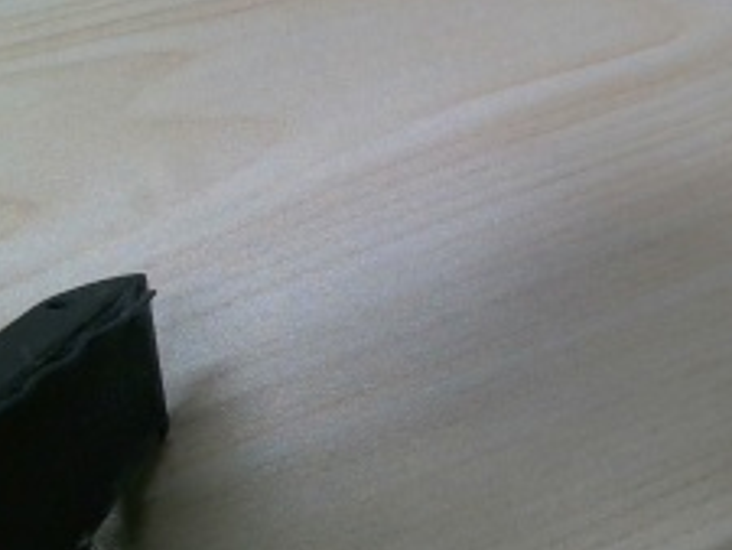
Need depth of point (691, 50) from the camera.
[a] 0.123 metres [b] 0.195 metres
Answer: [a]
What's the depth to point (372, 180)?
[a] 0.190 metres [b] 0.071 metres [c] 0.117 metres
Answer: [c]
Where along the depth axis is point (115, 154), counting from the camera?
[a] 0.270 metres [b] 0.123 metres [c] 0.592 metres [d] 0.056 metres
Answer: [b]
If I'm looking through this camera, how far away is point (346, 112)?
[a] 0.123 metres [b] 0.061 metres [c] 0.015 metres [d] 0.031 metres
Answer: [a]
